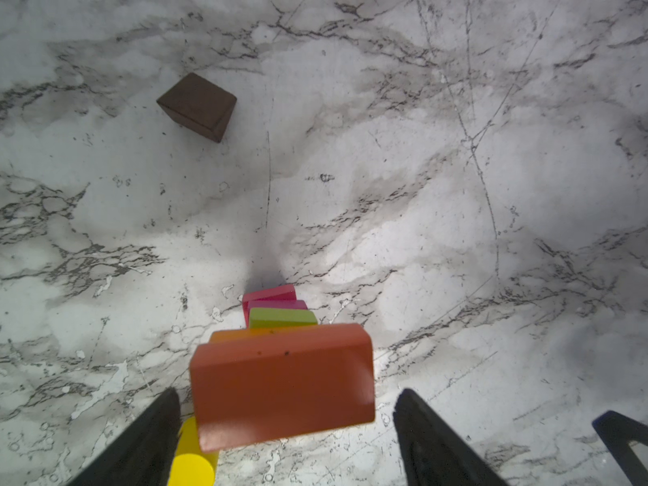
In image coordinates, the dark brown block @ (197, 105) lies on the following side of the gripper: left.
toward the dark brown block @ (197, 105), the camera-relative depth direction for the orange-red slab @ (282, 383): farther
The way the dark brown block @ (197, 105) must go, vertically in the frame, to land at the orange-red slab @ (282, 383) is down.
